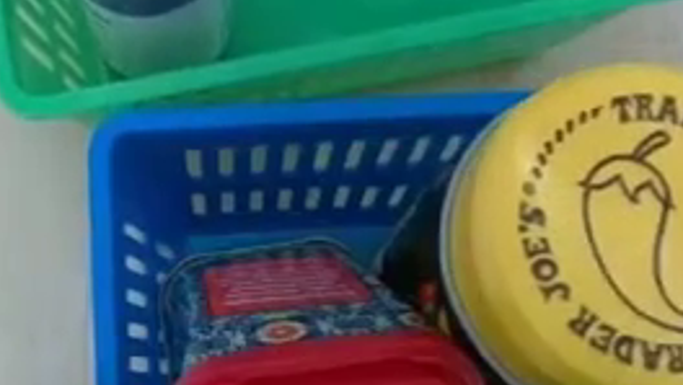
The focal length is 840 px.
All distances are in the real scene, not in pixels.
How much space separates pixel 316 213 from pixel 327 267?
0.148ft

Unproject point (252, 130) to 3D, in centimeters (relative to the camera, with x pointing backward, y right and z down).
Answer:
(-16.7, -1.8, -1.2)

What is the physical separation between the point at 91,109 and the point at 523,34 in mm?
93

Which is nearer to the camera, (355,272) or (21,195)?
(355,272)

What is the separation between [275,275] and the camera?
0.158 m

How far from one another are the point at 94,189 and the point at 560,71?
0.451 ft

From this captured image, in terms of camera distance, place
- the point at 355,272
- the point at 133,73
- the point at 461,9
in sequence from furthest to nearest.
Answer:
the point at 461,9 → the point at 133,73 → the point at 355,272

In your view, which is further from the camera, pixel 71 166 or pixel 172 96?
pixel 71 166

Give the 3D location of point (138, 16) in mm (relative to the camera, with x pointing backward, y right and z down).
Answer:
(-161, -39, -33)

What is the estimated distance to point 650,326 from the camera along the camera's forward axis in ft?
0.364

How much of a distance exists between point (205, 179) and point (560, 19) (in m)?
0.080

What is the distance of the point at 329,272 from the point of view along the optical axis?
159 mm

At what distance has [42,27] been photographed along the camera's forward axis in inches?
6.92

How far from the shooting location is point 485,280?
111 millimetres

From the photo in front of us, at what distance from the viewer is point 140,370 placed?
165mm

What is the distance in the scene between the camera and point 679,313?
11.2 cm

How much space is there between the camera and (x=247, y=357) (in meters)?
0.117

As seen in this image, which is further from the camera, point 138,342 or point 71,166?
point 71,166

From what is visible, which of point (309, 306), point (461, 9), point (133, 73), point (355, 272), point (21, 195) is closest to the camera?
point (309, 306)

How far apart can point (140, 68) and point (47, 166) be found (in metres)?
0.050

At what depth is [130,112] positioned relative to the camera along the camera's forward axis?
167mm

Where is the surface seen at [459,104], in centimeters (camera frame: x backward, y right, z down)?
(-17.3, 2.2, -1.7)
